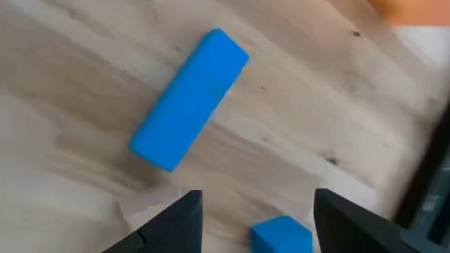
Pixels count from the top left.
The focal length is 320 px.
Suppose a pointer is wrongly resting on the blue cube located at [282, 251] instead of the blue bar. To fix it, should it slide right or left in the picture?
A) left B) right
A
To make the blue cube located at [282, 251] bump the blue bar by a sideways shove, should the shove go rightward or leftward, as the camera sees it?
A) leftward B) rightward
A
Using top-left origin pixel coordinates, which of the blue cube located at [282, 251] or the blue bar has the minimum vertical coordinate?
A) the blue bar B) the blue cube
A
